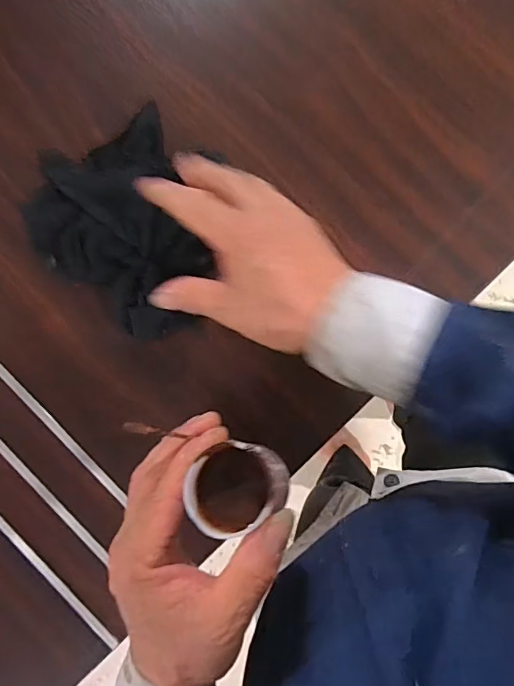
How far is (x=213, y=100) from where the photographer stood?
1.364ft

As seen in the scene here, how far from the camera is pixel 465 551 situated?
260 mm

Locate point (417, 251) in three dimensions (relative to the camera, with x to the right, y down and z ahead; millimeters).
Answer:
(132, -76, 400)

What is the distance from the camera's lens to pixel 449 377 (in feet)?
0.828

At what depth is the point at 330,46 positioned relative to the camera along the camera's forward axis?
0.406 m

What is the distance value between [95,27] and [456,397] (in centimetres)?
42.9

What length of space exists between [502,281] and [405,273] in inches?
36.41

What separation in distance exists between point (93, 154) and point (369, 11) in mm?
263

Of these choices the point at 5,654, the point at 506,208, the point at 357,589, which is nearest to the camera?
the point at 357,589

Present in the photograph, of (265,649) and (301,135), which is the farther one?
(301,135)

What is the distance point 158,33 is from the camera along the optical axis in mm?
420

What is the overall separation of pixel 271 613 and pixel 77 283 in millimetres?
307

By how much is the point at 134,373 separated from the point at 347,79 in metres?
0.309

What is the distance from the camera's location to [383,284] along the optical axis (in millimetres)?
283

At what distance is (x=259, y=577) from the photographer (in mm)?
238

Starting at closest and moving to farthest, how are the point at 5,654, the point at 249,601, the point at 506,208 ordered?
the point at 249,601 → the point at 506,208 → the point at 5,654

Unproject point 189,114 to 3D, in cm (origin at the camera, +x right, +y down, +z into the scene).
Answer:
(-5.8, -19.7, 41.6)

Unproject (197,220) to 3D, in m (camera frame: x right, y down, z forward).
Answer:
(-0.036, -0.075, 0.297)

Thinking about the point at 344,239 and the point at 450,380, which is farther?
the point at 344,239

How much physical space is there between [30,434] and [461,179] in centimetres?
43.6

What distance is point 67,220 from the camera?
40.8cm

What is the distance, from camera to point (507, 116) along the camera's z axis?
39.5cm
